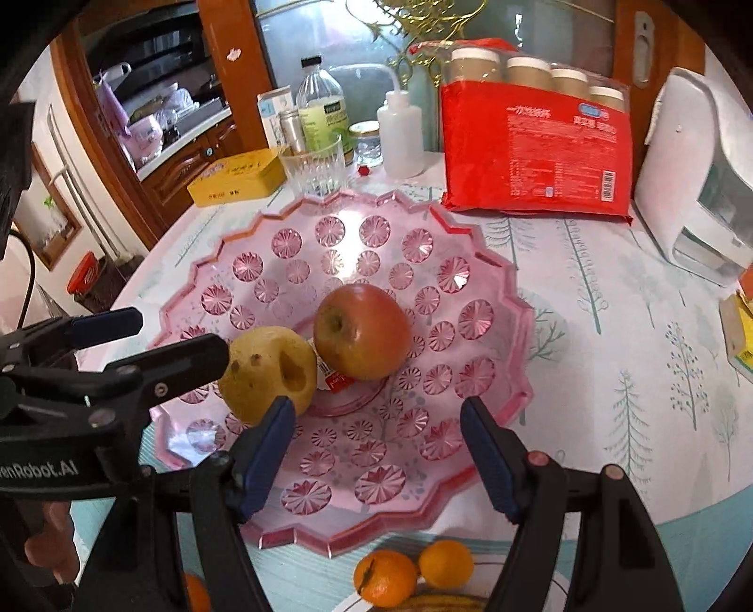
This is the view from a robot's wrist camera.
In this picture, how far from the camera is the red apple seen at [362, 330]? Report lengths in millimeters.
178 mm

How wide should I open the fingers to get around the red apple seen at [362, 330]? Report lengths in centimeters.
6.7 cm

